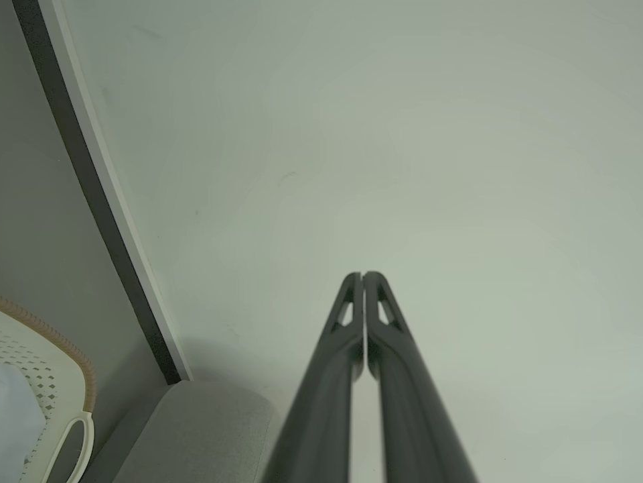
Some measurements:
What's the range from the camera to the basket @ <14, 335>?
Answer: 39.1 cm
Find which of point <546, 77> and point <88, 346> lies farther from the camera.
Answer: point <88, 346>
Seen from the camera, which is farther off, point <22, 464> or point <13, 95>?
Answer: point <13, 95>
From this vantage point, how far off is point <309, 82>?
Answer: 50.5 cm
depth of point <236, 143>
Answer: 56.3 cm
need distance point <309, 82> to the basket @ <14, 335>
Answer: 49.5 cm
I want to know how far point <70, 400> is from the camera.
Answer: 45.6 cm
